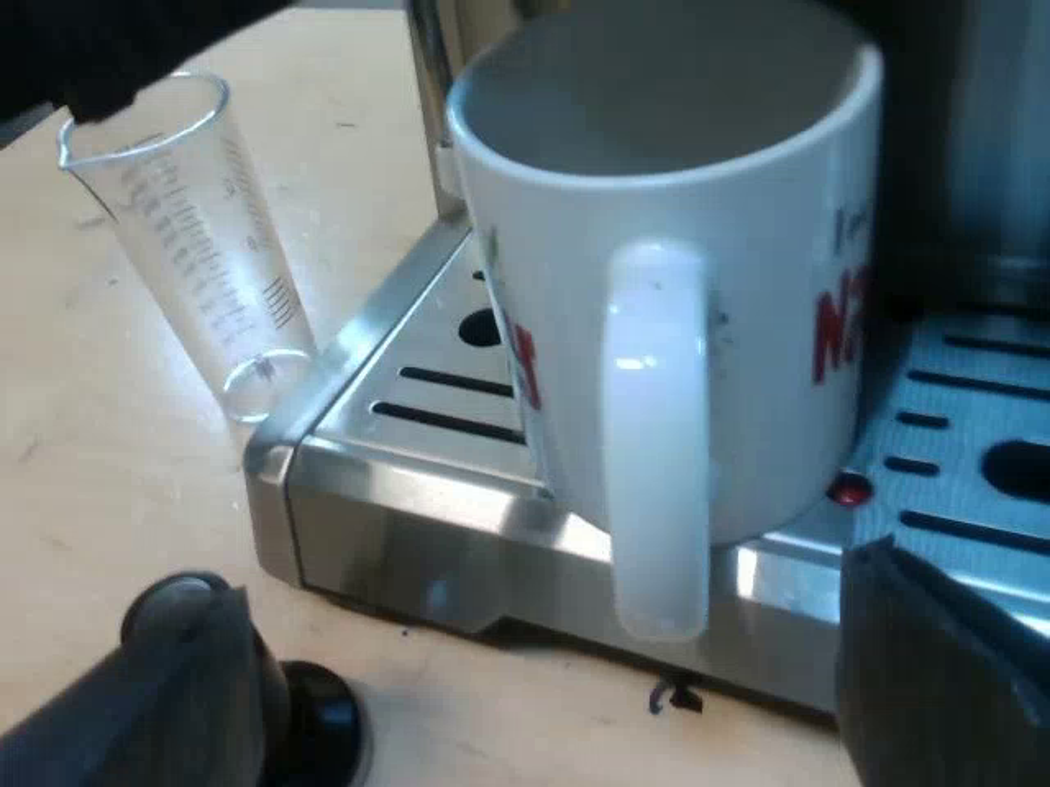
[request] The white mug remains still. In the picture, must the handle travel down or up to get to it?
[reply] up
[request] Is the handle too wide for a 40 millimetres grip?
[reply] nope
[request] Would a robot that picked up the handle and carried it to the white mug need to move it farther from the camera or closer to the camera?
[reply] farther
